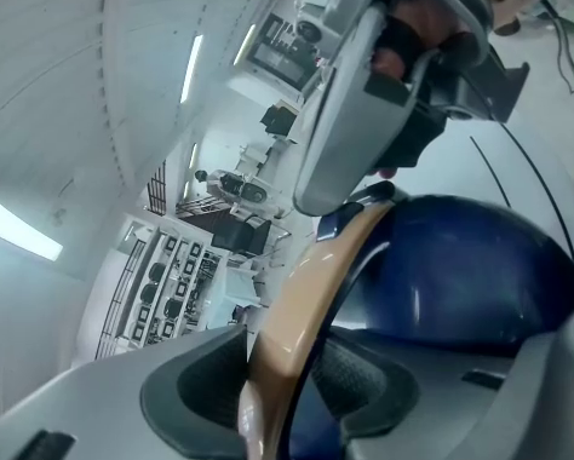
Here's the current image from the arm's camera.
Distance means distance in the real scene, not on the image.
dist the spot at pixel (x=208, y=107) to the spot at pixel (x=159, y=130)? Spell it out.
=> One hundred ninety-two centimetres
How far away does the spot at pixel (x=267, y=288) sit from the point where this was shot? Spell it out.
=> Two hundred fifty-six centimetres
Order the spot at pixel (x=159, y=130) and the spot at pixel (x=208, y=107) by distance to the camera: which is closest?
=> The spot at pixel (x=159, y=130)
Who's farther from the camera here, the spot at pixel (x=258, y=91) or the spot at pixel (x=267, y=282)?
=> The spot at pixel (x=258, y=91)
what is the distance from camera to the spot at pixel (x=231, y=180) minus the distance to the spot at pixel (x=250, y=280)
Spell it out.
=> Forty-five centimetres
